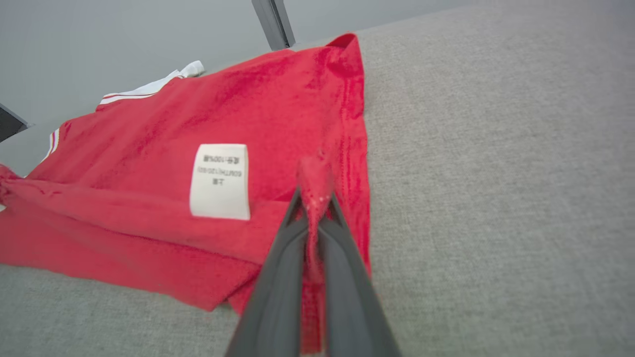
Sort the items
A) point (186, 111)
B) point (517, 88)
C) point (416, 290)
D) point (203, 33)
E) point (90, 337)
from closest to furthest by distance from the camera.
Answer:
point (416, 290) → point (90, 337) → point (517, 88) → point (186, 111) → point (203, 33)

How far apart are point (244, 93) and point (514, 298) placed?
0.688ft

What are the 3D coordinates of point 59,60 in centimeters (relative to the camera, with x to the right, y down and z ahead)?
(-70.2, -31.2, 62.2)

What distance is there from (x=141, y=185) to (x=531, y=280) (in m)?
0.239

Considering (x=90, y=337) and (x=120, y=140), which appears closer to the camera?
(x=90, y=337)

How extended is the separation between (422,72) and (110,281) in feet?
0.892

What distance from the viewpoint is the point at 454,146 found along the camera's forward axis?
0.149 m

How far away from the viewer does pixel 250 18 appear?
53.3cm

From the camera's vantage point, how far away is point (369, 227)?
0.130 m

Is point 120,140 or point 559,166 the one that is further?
point 120,140

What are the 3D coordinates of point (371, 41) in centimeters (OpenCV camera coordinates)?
(5.9, -14.3, 25.7)

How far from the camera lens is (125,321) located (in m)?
0.134

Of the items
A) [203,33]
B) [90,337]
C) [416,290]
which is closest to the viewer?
[416,290]

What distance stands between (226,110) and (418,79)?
0.157 meters

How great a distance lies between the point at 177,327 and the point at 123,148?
15.9cm

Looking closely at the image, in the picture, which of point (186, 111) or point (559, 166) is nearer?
point (559, 166)

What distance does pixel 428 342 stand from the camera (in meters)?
0.099

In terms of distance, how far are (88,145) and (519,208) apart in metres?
0.356

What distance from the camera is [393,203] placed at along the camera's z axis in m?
0.136

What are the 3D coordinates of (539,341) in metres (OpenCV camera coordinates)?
(0.089, 0.067, 0.090)

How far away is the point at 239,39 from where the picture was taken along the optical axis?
0.571 meters

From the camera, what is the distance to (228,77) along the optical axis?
0.651ft

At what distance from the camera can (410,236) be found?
0.124 meters
